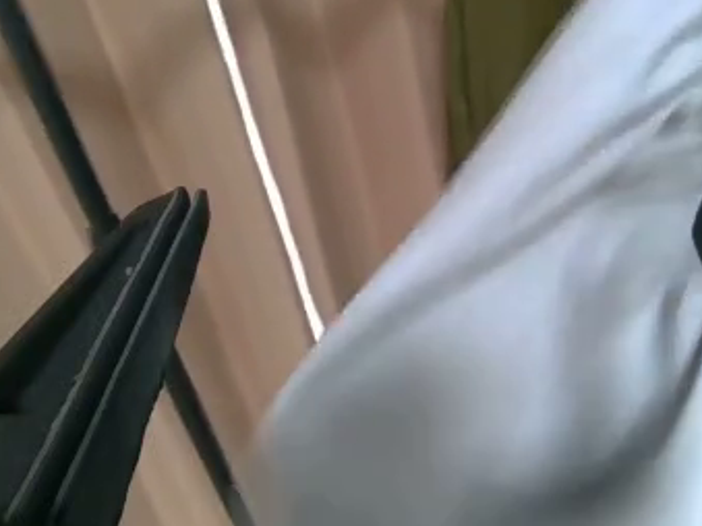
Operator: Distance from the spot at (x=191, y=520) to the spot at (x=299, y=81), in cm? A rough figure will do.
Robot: 72
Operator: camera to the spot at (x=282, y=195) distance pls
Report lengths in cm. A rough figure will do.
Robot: 83
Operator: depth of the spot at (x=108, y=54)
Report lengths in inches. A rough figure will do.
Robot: 28
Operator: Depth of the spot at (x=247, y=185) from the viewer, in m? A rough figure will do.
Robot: 0.81
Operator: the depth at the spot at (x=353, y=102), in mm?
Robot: 806
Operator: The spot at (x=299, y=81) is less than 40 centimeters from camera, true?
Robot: No.
